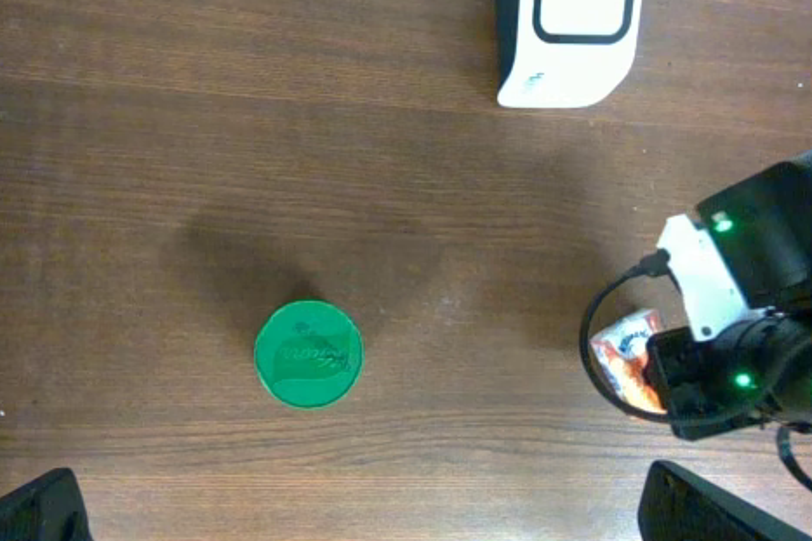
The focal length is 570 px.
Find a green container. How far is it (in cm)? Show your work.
Position in the image: (308, 353)
Edge pixels: (254, 354), (362, 354)
Size in the image = 362 - 254 = 108 px
Real size ~ 6.5 cm
Depth = focal length * real size / size in the image = 570 * 6.5 / 108 = 34.3 cm
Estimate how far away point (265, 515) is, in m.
0.41
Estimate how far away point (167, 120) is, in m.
0.41
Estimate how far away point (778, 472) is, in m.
0.48
